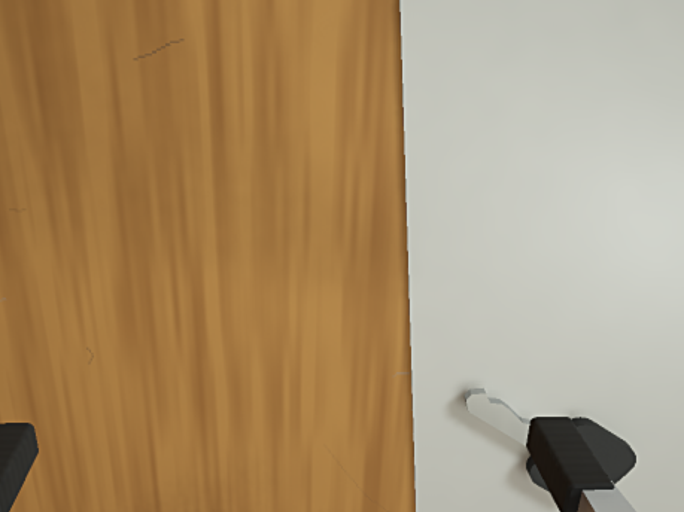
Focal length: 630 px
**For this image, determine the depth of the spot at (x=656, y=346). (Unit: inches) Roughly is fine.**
7 inches, roughly.

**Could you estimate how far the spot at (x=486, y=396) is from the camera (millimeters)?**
It's 177 millimeters away.

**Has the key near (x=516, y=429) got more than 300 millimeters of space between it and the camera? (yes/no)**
no

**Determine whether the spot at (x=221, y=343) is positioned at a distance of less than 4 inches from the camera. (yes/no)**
no

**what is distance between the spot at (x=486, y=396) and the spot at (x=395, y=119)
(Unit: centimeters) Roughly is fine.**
~8 centimeters

